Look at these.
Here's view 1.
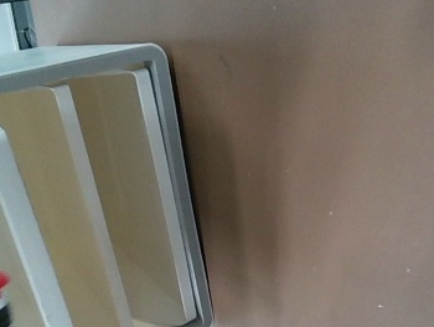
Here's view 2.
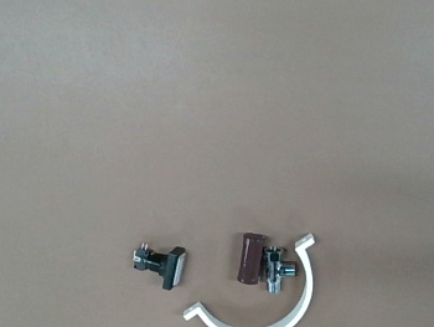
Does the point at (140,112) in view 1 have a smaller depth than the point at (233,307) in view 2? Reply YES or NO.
YES
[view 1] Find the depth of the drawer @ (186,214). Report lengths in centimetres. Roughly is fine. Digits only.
44
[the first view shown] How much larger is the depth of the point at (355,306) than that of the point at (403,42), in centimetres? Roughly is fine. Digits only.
7
